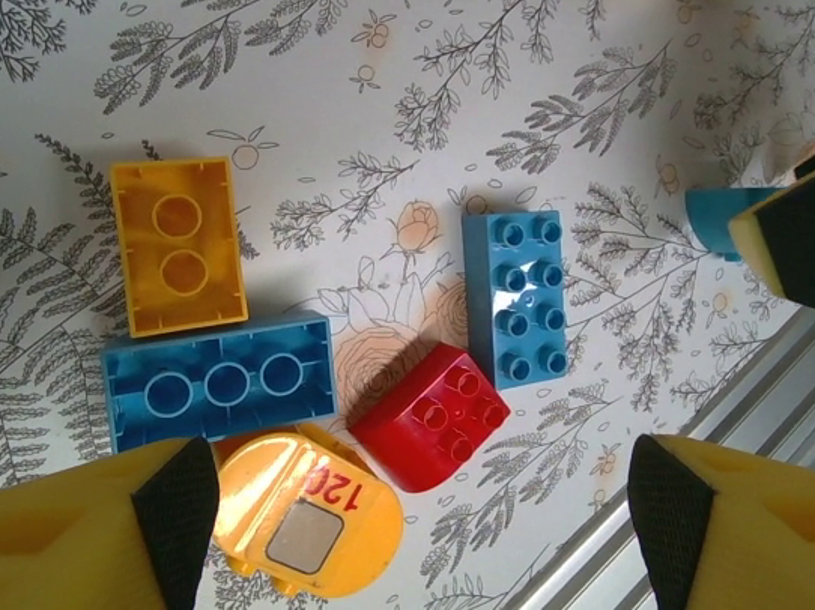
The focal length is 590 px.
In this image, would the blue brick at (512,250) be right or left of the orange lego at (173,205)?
Right.
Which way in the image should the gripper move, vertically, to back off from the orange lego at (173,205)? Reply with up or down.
Down.
